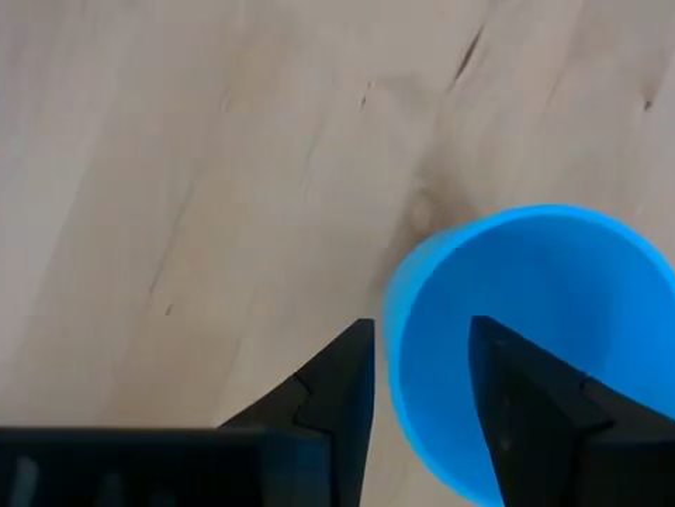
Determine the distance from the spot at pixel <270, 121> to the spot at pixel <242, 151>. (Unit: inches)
0.7
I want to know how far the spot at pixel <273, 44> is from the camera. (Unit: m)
0.212
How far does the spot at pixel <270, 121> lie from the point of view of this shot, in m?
0.213
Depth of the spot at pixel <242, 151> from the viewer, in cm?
21.4
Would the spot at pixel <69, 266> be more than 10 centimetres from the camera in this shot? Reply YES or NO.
YES.
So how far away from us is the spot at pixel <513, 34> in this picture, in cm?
20.7
